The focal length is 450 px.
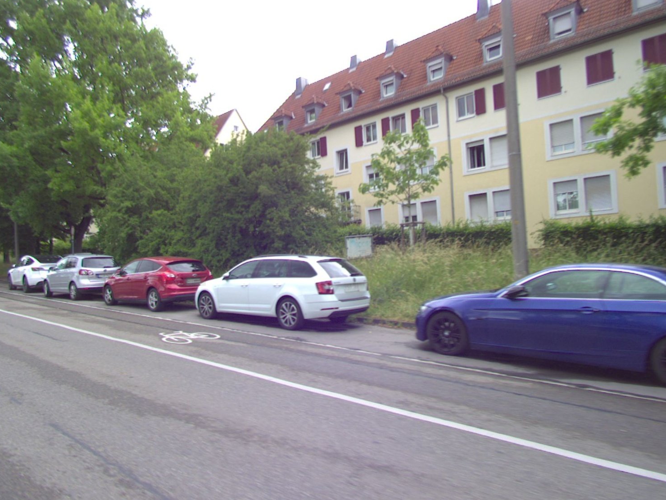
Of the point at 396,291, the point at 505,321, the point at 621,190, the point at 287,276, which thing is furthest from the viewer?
the point at 621,190

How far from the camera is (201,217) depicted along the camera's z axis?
51.2ft

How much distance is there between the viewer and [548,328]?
5.81 meters

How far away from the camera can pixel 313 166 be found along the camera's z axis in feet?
58.5

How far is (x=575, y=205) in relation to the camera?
73.0ft

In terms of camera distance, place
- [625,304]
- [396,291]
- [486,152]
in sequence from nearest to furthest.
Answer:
[625,304] → [396,291] → [486,152]

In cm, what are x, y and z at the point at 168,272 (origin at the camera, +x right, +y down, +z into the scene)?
(-446, 59, 1189)

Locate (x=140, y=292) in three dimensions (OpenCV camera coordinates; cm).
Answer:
(-536, 114, 1224)

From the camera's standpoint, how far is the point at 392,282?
11.6 metres

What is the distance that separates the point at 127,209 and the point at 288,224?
8.62 metres

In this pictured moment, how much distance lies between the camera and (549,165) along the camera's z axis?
22392mm

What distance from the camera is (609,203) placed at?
21.0m

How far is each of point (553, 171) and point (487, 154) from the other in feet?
11.2

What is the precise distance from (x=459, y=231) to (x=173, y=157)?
13636 mm

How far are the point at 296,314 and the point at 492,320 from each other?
3.82m

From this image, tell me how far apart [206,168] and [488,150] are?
18.6 metres

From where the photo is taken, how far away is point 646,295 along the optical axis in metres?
5.32

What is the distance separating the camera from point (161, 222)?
18597mm

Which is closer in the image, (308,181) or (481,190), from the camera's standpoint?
(308,181)

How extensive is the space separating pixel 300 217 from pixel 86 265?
7.66m

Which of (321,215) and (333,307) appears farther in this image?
(321,215)

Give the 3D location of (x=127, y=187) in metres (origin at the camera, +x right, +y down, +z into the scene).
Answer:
(-9.49, -2.82, 20.22)
